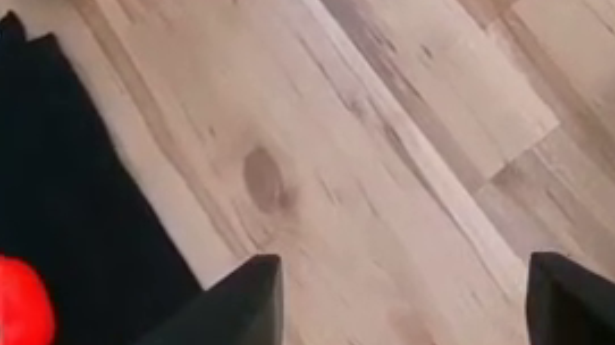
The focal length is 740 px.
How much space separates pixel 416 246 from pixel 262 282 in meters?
0.198

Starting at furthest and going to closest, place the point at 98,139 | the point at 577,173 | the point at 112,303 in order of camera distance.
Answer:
the point at 98,139, the point at 112,303, the point at 577,173

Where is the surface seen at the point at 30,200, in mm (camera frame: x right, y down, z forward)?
(-127, 13, 347)

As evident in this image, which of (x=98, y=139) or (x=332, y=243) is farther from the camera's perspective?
(x=98, y=139)

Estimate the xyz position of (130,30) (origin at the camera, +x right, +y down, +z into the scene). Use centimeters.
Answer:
(-8.5, -6.8, 35.8)

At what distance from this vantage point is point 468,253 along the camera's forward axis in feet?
0.913

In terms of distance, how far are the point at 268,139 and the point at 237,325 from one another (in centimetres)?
24.0

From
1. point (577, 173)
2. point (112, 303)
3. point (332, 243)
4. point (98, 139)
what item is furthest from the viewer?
point (98, 139)

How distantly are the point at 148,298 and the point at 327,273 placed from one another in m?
0.080

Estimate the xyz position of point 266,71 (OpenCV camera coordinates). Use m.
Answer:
(-0.018, -0.044, 0.325)

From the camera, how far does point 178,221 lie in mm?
329

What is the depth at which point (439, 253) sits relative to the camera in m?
0.282

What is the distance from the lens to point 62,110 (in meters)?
0.355

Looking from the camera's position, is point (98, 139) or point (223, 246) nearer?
point (223, 246)

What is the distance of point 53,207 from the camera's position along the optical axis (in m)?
0.343

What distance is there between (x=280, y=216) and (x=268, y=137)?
35mm

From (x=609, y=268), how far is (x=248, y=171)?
150mm

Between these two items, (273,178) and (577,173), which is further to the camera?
(273,178)

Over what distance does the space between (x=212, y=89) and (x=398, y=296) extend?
0.125m

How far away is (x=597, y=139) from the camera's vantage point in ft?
0.875

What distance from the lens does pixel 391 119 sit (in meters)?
0.299

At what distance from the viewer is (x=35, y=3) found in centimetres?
38.4

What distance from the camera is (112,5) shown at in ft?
1.196
